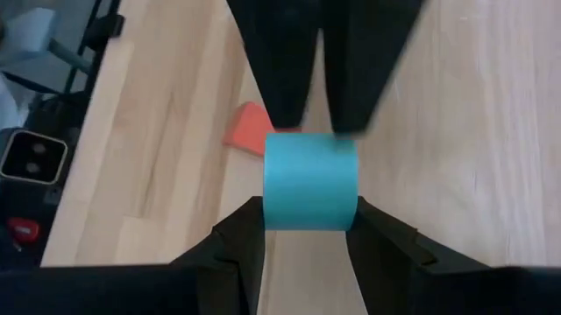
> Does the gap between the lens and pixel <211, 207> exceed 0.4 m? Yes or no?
no
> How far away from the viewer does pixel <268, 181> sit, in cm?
approximately 9.0 cm
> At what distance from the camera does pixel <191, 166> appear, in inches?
approximately 9.0 in
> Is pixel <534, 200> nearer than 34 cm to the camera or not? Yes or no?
yes
